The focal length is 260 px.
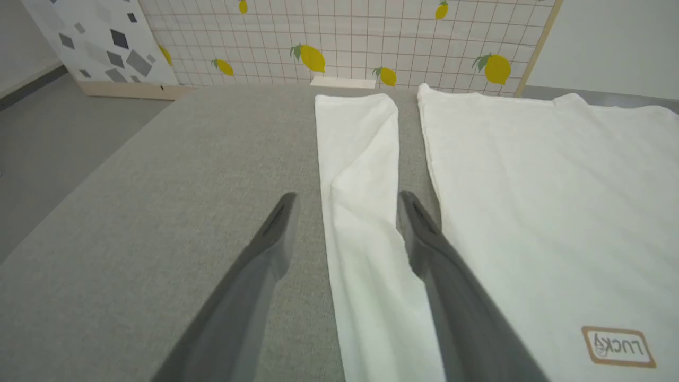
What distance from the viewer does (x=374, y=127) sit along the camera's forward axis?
0.338m

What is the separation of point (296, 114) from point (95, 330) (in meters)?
0.304

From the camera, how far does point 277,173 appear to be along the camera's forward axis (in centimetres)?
28.6

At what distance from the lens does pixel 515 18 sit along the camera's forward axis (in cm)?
70.2

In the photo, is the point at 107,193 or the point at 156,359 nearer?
the point at 156,359

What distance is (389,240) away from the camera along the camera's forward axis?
0.223 m

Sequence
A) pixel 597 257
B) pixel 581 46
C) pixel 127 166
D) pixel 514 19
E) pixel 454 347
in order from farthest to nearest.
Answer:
pixel 581 46 > pixel 514 19 > pixel 127 166 > pixel 597 257 > pixel 454 347

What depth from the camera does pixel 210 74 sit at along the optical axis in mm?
1015

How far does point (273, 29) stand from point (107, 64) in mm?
785

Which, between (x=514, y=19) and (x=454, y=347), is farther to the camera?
(x=514, y=19)

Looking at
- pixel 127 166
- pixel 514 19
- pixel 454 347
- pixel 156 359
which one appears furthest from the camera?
pixel 514 19

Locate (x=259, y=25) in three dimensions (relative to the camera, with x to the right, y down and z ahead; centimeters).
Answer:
(-25.6, -51.7, 84.5)

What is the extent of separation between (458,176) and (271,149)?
21.3 centimetres

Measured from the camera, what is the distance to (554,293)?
0.187 meters

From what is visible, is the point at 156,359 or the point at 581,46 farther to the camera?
the point at 581,46

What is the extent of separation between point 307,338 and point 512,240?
0.595ft

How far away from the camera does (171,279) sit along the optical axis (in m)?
0.209

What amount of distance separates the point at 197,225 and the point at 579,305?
0.318 m

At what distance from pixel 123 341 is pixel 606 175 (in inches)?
18.07

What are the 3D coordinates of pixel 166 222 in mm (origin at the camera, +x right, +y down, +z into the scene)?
(-167, 38, 250)

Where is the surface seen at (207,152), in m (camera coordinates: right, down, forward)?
(-0.162, -0.038, 0.323)

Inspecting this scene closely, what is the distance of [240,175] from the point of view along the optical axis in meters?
0.288

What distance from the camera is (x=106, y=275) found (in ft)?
0.703
